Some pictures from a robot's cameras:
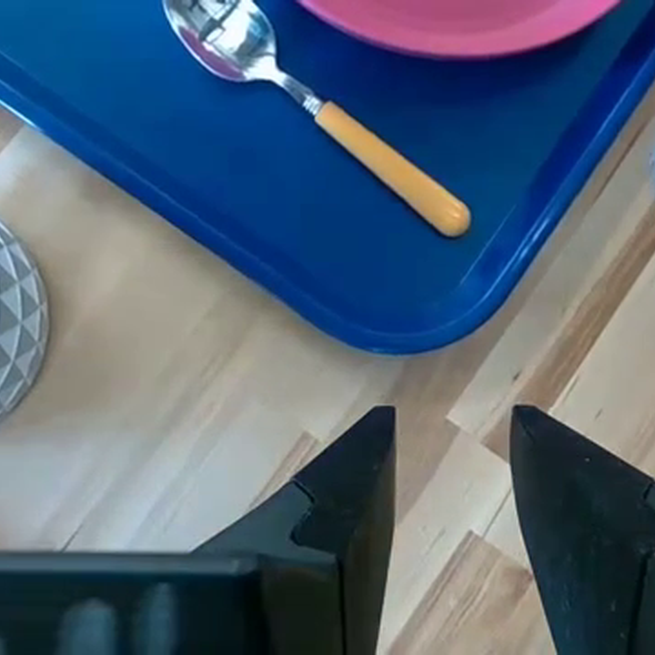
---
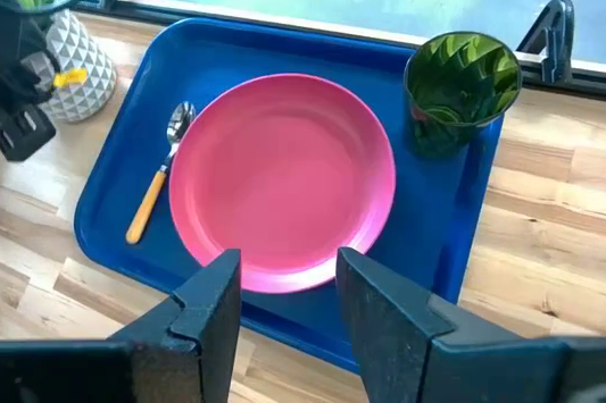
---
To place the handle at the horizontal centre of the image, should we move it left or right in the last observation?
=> Right.
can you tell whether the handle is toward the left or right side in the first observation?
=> Right.
